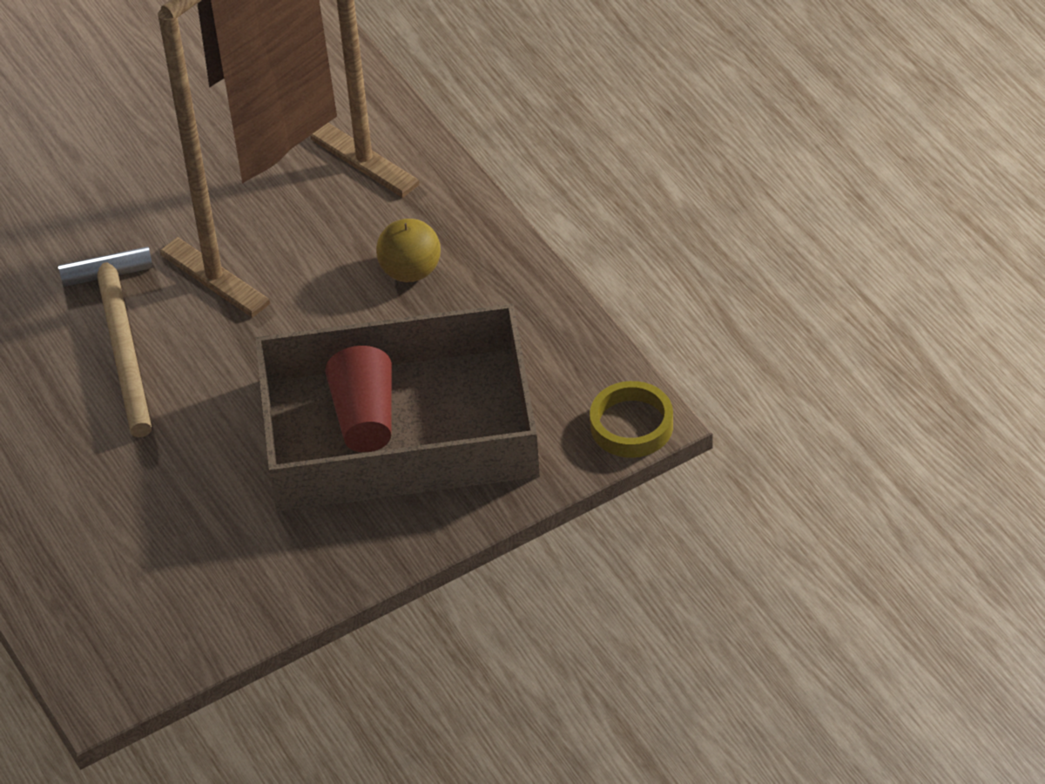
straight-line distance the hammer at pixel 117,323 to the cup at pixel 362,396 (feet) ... 1.1
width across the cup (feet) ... 0.2
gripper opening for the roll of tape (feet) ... 0.3
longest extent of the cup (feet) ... 0.4
